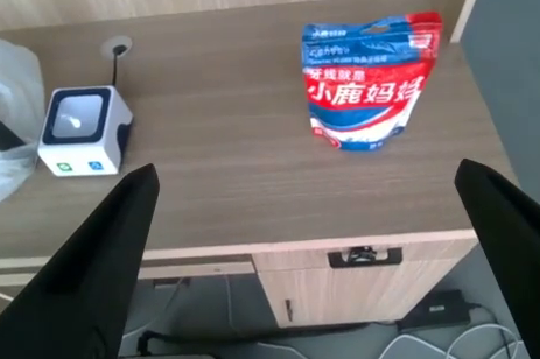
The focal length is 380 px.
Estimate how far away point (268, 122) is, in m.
0.574
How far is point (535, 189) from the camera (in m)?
1.343
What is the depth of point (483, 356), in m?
1.052
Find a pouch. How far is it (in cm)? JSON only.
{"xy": [366, 82], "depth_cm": 43.9}
